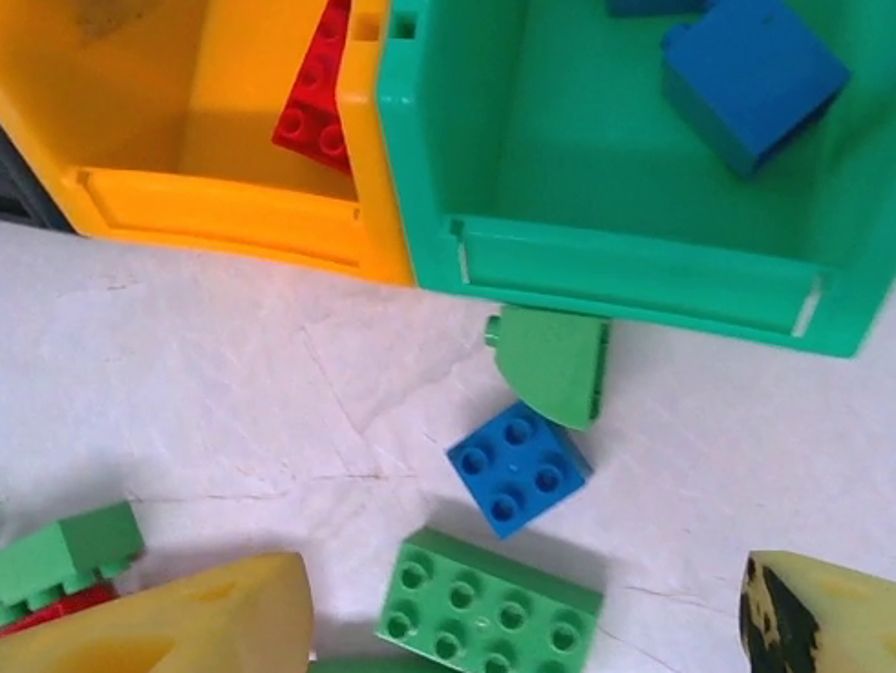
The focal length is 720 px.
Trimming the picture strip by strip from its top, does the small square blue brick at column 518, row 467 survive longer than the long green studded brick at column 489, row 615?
no
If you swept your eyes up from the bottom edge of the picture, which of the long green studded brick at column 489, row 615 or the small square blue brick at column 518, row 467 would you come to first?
the long green studded brick
